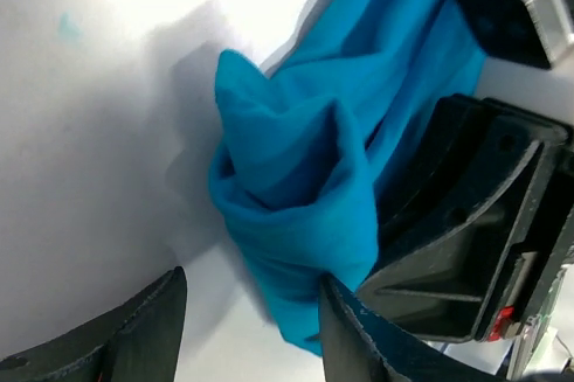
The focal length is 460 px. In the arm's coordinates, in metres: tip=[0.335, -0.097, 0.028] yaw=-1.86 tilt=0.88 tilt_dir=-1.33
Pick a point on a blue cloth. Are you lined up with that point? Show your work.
Blue cloth: at (322, 133)
Where the gripper would land, going straight down: (207, 258)
Gap right in the image ~ 0.013 m
Gap up in the image ~ 0.051 m
Image right, in the arm's axes = (cos(yaw), sin(yaw)) = (cos(-1.86), sin(-1.86)) = (-0.285, -0.958)
Image up, in the arm's axes = (-sin(yaw), cos(yaw)) = (0.958, -0.285)
Move = gap right * image right + gap up * image up = 0.013 * (-0.285, -0.958) + 0.051 * (0.958, -0.285) = (0.045, -0.027) m
New position = tip + move = (0.335, -0.097) + (0.045, -0.027) = (0.380, -0.124) m
Distance to move = sqrt(0.045**2 + (-0.027)**2) = 0.052 m
Lined up (within 0.02 m)? 0.052 >= 0.02, so no
